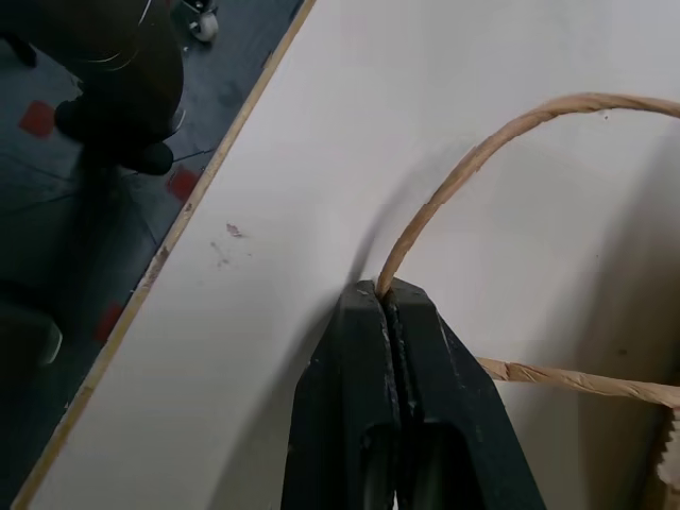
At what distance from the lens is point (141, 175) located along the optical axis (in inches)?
31.08

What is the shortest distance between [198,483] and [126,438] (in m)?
0.017

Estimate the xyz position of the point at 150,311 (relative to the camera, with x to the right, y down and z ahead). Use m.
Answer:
(-0.036, 0.011, 0.082)

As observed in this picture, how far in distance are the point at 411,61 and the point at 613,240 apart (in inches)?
3.20

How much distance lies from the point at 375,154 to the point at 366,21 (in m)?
0.033

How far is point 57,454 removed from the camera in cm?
7.2

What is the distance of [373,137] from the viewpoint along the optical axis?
0.103 m

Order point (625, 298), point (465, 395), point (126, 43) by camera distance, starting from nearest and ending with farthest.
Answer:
point (465, 395) < point (625, 298) < point (126, 43)

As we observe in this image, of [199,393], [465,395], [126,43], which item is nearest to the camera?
[465,395]

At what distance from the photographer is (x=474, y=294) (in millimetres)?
105

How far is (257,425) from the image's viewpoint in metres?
0.090

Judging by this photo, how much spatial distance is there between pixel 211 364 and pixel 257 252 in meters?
0.025

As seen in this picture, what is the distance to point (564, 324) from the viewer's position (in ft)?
0.370

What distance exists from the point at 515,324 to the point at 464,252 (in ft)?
0.076

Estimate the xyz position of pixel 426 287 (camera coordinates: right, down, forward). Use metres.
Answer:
(0.022, 0.008, 0.102)

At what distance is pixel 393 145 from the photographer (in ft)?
0.345

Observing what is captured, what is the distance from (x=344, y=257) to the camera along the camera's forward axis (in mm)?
100

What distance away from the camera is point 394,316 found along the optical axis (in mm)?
76

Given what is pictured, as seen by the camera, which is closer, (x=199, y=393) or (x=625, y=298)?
(x=199, y=393)

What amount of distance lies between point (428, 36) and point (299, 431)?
10.2cm

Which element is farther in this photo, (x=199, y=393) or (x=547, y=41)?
(x=547, y=41)

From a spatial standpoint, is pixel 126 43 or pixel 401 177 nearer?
pixel 401 177

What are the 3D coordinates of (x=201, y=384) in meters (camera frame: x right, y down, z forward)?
(-0.028, 0.026, 0.086)
